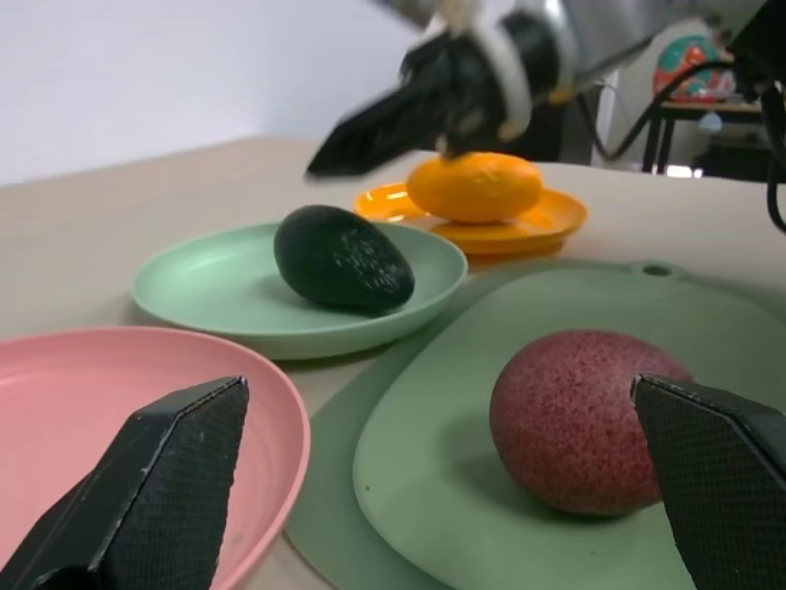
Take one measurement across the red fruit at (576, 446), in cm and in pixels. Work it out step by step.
Actual size ≈ 5.5 cm
Edges: (561, 508), (604, 333)
Size in pixels = √((604 - 561)² + (508 - 333)²) = 180 px
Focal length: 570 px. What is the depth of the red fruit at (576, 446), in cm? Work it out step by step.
Distance from the camera = focal length × actual size / size in pixels = 570 × 5.5 / 180 = 17.4 cm
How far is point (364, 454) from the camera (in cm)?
20.8
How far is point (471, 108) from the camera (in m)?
0.269
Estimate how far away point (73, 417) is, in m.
0.226
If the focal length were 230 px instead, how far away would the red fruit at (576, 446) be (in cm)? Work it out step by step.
Distance from the camera = focal length × actual size / size in pixels = 230 × 5.5 / 180 = 7.0 cm
